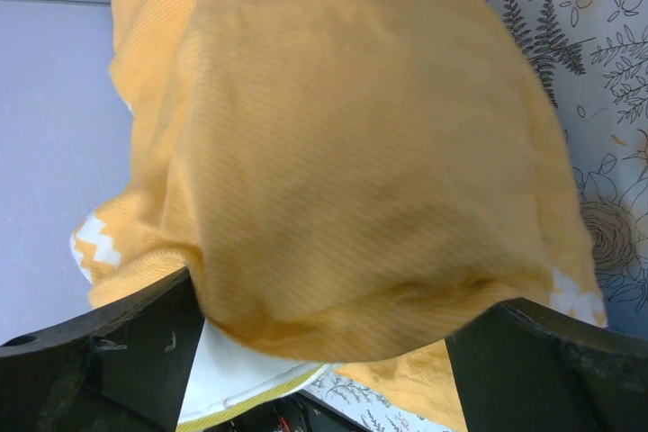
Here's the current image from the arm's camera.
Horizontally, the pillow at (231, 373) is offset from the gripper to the left.
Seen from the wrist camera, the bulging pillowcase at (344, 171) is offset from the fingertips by 0.3 inches right.
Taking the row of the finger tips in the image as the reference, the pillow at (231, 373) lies below it.
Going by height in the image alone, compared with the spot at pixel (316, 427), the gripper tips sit higher.
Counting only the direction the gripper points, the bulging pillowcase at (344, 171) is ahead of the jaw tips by 0.3 inches.
